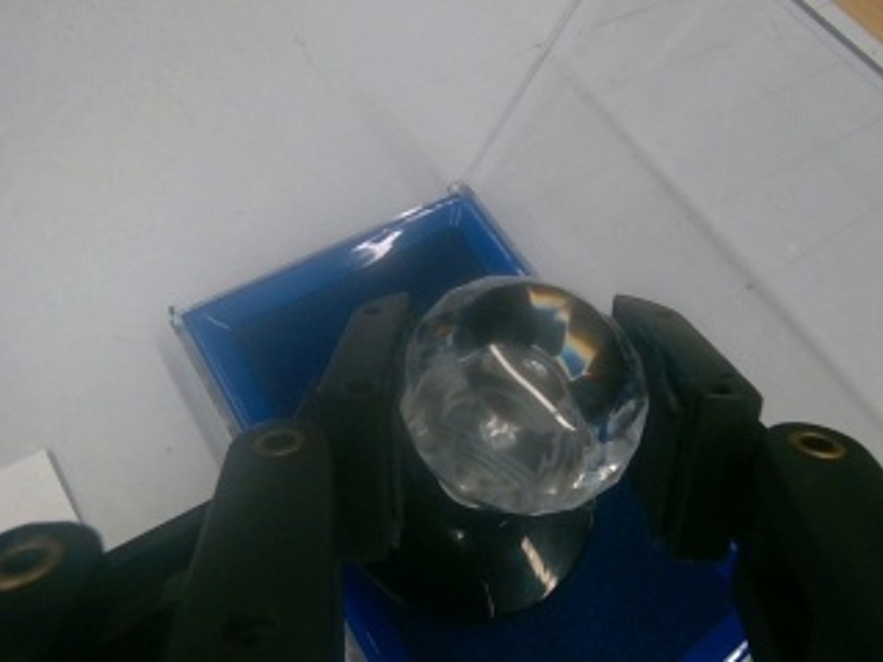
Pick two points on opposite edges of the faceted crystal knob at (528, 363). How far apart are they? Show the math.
Real size ≈ 3.5 cm
Opposite edges: (512, 512), (537, 282)
Apparent size = sqrt((537 - 512)^2 + (512 - 282)^2) = 231 px
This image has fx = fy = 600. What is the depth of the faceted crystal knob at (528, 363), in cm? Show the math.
Distance = focal length * real size / apparent size = 600 * 3.5 / 231 = 9.1 cm
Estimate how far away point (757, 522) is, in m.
0.072
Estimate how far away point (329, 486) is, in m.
0.065
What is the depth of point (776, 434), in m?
0.072
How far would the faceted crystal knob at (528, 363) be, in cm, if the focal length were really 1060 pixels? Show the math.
Distance = focal length * real size / apparent size = 1060 * 3.5 / 231 = 16.1 cm
